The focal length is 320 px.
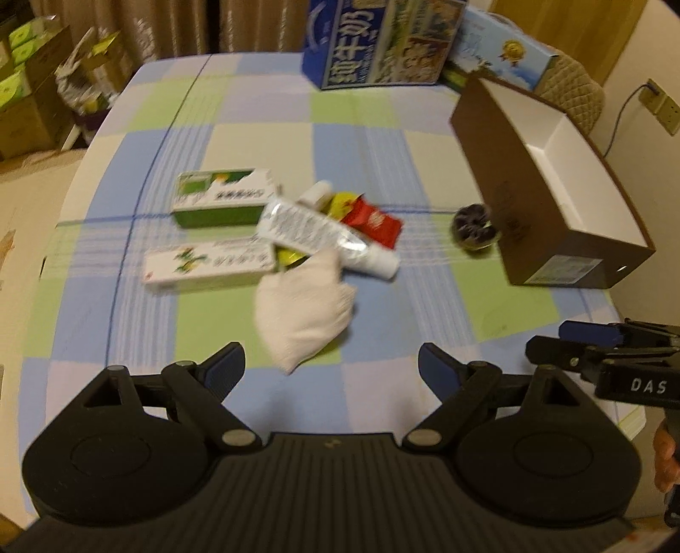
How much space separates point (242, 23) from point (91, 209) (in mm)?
1336

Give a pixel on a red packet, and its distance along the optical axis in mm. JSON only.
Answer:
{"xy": [374, 223], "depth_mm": 336}

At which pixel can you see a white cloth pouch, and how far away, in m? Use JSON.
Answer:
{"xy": [304, 308], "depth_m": 0.250}

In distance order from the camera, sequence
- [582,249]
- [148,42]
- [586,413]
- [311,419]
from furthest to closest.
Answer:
[148,42], [582,249], [311,419], [586,413]

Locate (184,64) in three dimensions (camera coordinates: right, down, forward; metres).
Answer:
(-0.308, -0.428, 0.506)

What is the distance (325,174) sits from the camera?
391mm

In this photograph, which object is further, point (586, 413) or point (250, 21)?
point (250, 21)

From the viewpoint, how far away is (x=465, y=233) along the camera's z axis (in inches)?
13.75

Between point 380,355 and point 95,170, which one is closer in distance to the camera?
point 380,355

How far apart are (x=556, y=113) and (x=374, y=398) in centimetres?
62.4

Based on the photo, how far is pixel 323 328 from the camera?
0.249 m

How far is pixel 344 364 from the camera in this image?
27.4 centimetres

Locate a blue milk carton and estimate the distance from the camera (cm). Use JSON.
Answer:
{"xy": [378, 40], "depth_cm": 43.8}

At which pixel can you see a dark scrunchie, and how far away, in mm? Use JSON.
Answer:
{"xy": [474, 227], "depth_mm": 345}

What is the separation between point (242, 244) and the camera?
0.293 m

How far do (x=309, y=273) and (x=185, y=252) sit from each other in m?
0.125

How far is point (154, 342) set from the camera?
0.254 meters

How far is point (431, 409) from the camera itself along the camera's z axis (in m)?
0.261

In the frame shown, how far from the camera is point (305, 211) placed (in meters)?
0.307

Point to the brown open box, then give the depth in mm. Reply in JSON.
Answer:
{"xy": [553, 169], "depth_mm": 515}

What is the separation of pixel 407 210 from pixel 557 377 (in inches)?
12.88

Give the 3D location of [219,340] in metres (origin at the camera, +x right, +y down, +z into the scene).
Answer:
(-0.101, 0.063, 0.267)

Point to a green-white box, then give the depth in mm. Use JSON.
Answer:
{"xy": [221, 197], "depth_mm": 311}
